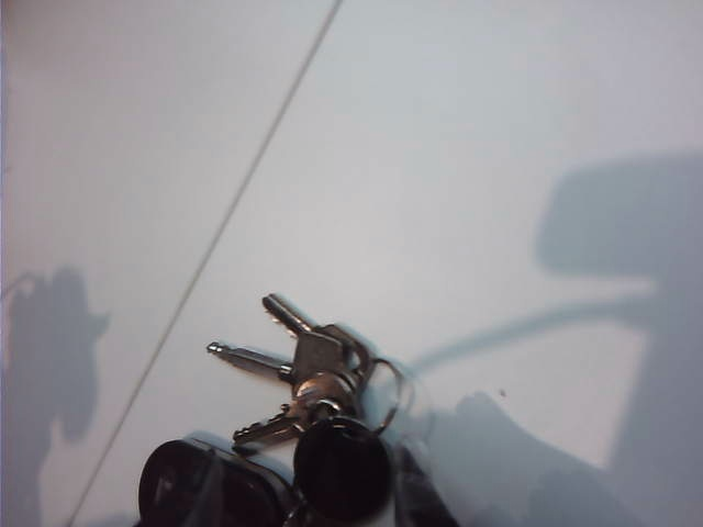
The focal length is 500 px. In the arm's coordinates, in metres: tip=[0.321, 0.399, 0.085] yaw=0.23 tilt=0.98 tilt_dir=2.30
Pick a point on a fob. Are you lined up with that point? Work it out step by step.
Fob: pixel (210, 488)
Spot straight below the gripper: (422, 443)
Error right in the picture ≈ -0.009 m
Error up in the picture ≈ -0.005 m
Picture right, in the arm's axes = (cos(yaw), sin(yaw)) = (cos(0.23), sin(0.23)) = (0.974, 0.228)
Picture up, in the arm's axes = (-sin(yaw), cos(yaw)) = (-0.228, 0.974)
Move = error right · picture right + error up · picture up = -0.009 · (0.974, 0.228) + (-0.005) · (-0.228, 0.974) = (-0.008, -0.007) m
Goal = tip + move = (0.321, 0.399) + (-0.008, -0.007) = (0.313, 0.392) m
Length of the move = √((-0.008)² + (-0.007)²) = 0.011 m
Lined up (within 0.02 m)? 0.011 < 0.02, so yes
